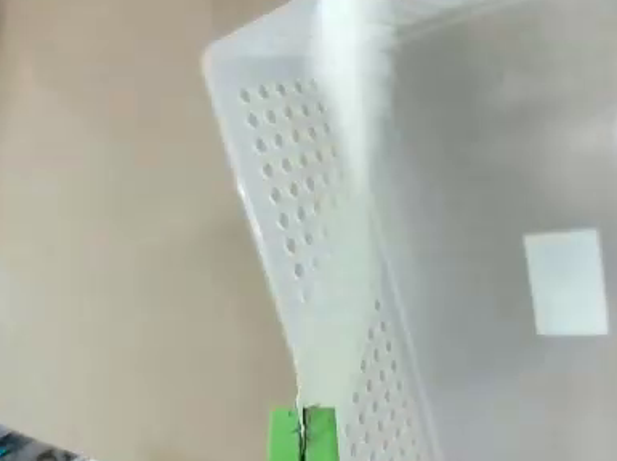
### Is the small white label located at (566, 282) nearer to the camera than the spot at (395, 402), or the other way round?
the small white label located at (566, 282)

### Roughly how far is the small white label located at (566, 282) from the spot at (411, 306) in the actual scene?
That's roughly 86 millimeters.

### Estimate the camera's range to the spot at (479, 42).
Close to 242 millimeters.

